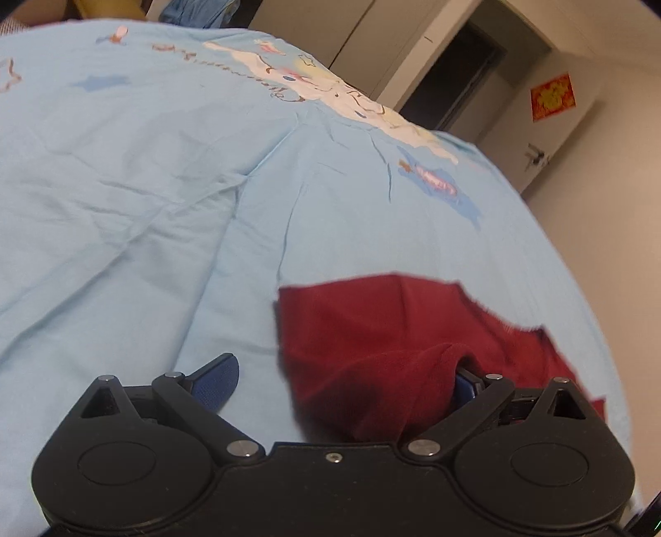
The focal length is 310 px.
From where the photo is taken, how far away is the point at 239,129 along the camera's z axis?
32.9 centimetres

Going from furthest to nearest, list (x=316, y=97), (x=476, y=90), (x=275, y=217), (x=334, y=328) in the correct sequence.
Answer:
(x=476, y=90), (x=316, y=97), (x=275, y=217), (x=334, y=328)

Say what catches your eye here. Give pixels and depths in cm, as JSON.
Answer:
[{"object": "sheet", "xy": [143, 185], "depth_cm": 18.6}]

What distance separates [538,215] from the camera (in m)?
2.033

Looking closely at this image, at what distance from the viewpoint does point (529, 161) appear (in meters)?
1.818

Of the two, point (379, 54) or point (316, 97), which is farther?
point (379, 54)

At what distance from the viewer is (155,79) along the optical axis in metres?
0.346

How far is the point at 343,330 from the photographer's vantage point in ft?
0.631

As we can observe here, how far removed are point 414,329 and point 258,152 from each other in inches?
9.55

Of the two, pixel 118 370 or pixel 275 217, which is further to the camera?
pixel 275 217

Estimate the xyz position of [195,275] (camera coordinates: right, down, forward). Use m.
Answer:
(-0.083, -0.006, 0.169)

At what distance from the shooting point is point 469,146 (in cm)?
130.9

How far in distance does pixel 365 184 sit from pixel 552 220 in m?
2.182

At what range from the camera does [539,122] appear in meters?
1.767

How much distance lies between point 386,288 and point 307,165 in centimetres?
20.8

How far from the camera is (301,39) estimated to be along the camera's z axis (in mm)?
1942

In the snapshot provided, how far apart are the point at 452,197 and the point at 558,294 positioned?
1.115 feet

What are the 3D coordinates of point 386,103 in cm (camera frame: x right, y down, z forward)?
(41.9, -155.8, 230.9)
